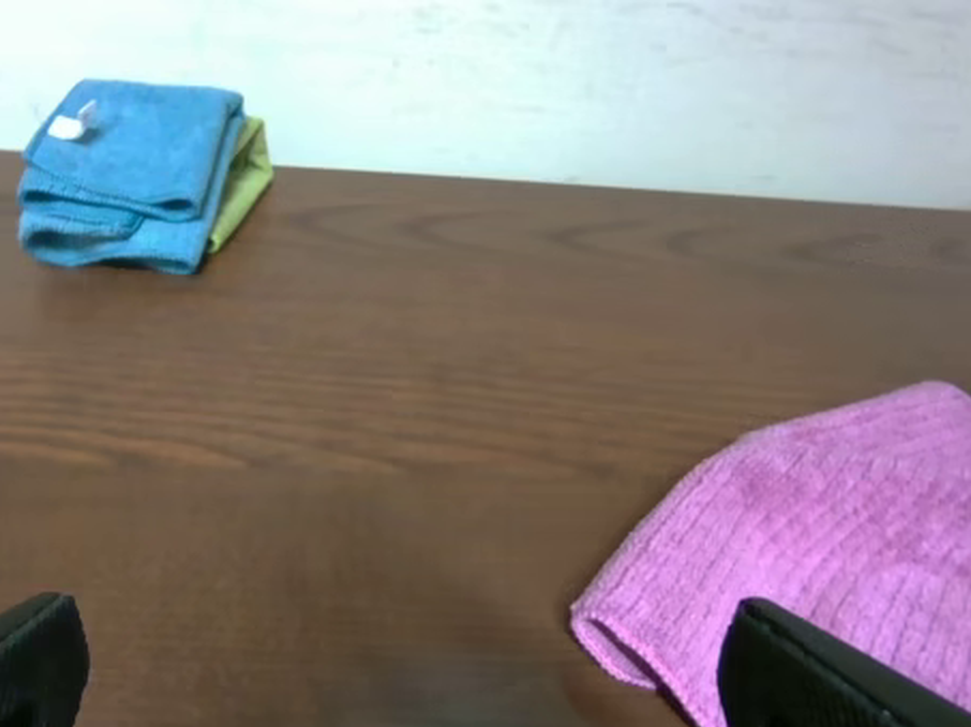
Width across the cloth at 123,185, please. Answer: about 117 millimetres
